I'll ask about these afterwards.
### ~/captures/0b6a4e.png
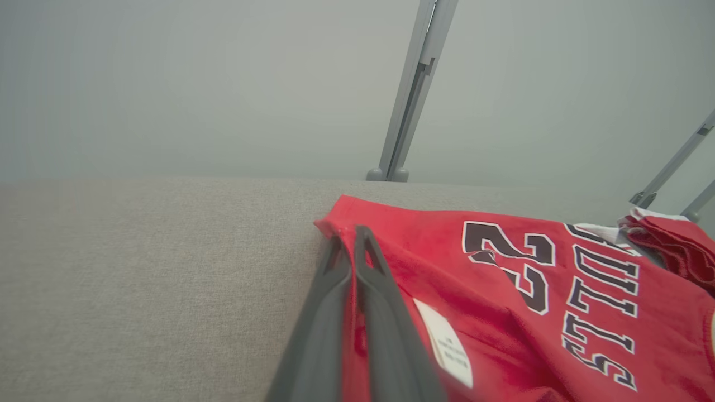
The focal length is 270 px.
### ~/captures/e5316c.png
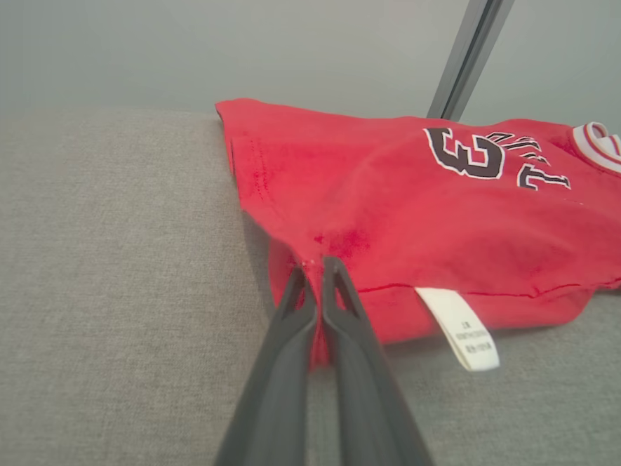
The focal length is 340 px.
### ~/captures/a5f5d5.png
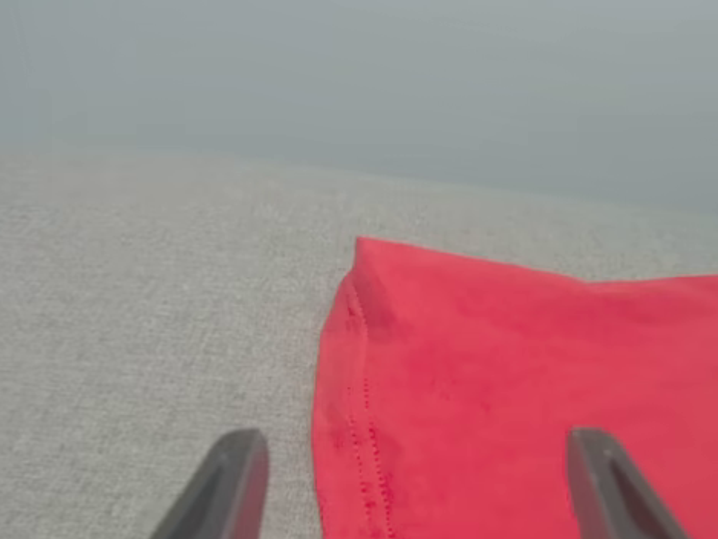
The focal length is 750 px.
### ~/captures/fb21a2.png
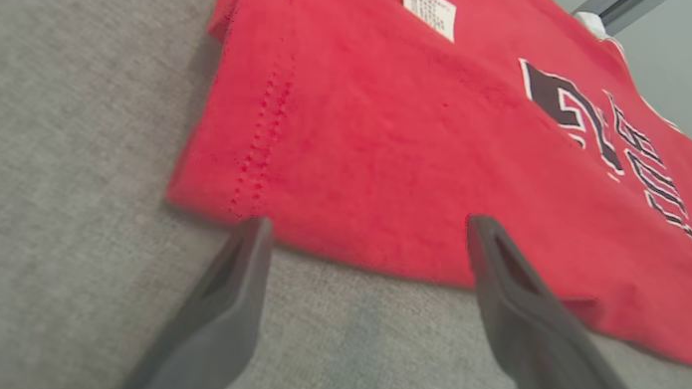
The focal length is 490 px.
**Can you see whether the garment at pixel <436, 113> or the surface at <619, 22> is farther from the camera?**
The surface at <619, 22>.

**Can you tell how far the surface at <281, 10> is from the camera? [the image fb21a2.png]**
0.121 meters.

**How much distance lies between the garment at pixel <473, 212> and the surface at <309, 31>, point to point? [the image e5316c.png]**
0.451 meters.

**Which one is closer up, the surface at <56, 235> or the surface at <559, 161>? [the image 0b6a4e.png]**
The surface at <56, 235>.

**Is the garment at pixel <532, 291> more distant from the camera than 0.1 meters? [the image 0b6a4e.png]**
Yes.

